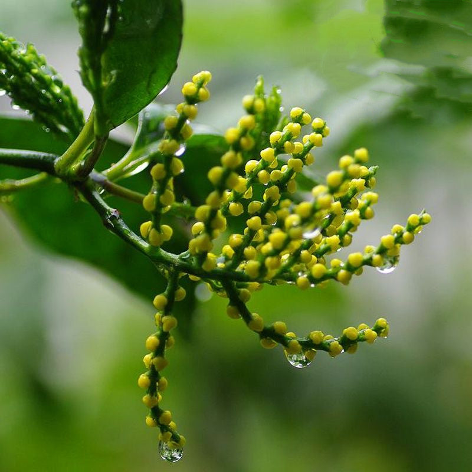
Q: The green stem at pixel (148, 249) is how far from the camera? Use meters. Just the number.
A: 0.140
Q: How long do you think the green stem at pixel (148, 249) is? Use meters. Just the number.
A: 0.030
